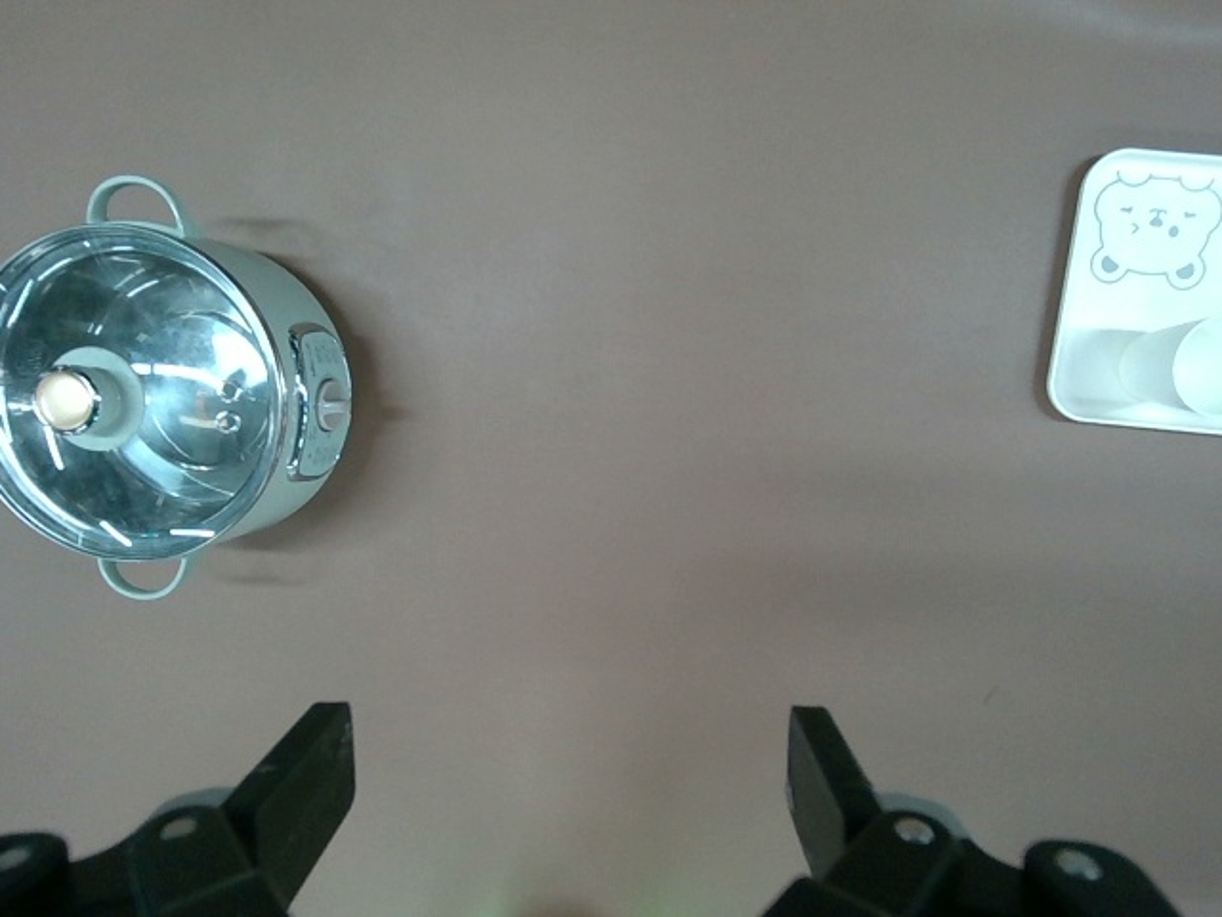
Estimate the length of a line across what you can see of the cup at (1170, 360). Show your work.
Real span ≈ 5.9 cm
Endpoints: (1170, 327), (1170, 405)
Apparent span = 405 − 327 = 78 px
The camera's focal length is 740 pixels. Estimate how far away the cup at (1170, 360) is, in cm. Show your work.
Depth = focal length × real span / apparent span = 740 × 5.9 / 78 = 56.0 cm
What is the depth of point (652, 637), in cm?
67.2
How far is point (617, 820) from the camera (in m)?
0.697
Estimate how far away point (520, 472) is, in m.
0.658
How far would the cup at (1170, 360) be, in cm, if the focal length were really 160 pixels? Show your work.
Depth = focal length × real span / apparent span = 160 × 5.9 / 78 = 12.1 cm
